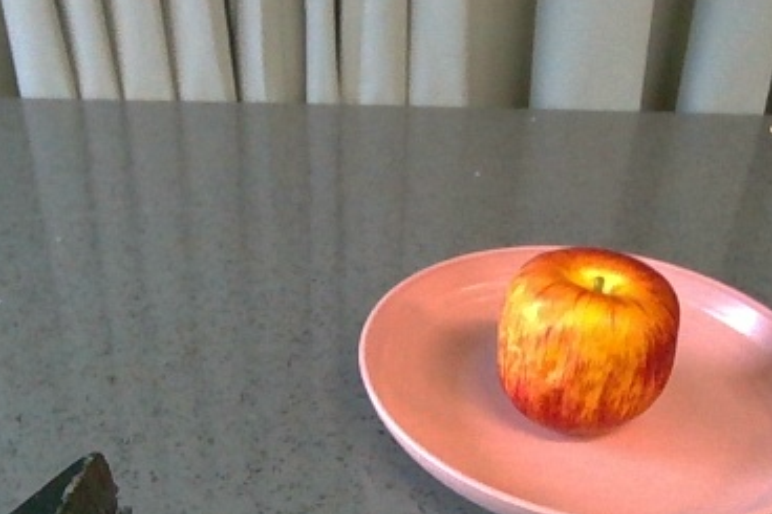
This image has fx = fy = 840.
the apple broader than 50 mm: Yes
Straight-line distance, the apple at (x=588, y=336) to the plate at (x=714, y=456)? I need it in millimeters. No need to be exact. 79 mm
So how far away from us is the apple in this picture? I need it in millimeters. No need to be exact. 300 mm
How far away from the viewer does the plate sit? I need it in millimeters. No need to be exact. 326 mm
